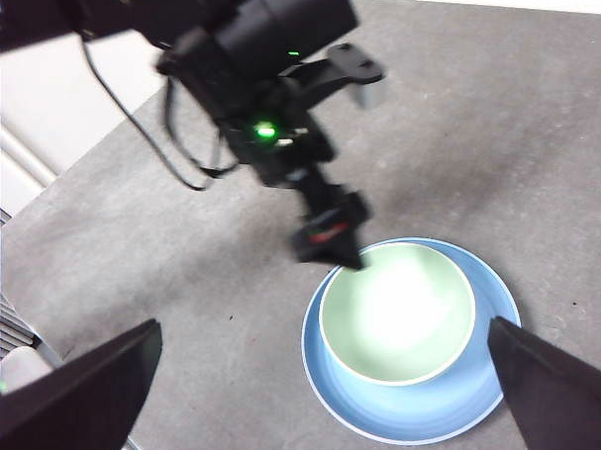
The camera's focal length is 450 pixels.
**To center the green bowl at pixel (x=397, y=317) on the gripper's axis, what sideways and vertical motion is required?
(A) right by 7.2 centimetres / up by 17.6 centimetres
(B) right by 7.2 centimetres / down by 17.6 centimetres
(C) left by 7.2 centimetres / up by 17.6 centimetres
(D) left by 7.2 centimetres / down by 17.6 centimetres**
(B)

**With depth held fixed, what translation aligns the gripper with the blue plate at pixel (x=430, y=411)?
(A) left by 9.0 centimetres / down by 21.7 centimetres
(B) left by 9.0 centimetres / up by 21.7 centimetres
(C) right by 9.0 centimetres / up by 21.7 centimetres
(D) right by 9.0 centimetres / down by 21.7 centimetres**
(D)

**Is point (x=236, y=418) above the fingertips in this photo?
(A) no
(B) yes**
(A)

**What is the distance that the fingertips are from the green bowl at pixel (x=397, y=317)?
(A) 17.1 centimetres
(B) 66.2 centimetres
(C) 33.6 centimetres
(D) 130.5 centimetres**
(C)

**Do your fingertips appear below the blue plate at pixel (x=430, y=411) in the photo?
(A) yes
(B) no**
(B)

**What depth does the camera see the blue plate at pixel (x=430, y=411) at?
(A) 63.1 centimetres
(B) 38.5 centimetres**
(B)

